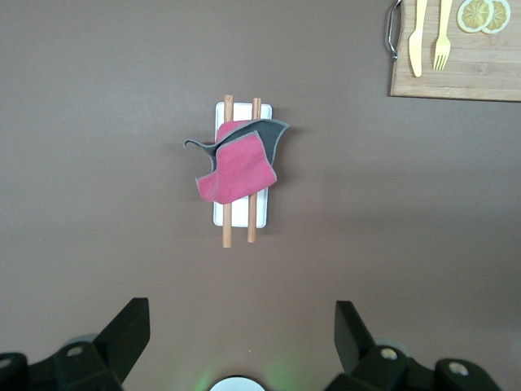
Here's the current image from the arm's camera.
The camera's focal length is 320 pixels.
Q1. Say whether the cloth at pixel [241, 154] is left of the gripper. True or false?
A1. True

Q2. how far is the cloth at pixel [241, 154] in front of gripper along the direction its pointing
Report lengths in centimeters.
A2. ~34.2 cm

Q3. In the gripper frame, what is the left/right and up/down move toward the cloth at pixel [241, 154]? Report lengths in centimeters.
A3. 2.4 cm left, 10.3 cm up

